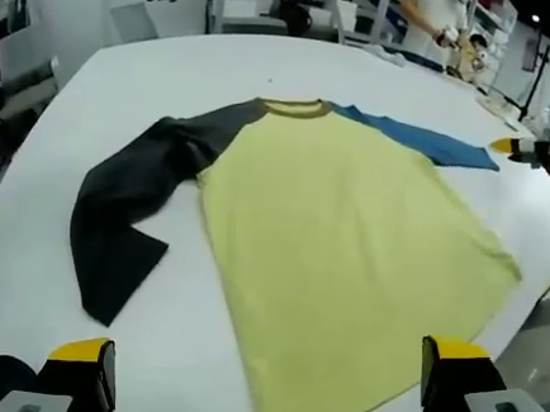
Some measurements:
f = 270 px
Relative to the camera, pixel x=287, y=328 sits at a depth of 18.4 centimeters.
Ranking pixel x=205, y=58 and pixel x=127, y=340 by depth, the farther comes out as pixel x=205, y=58.
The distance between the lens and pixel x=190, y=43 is 74.9 centimeters.
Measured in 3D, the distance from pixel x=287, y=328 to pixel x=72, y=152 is 35.6 centimeters.
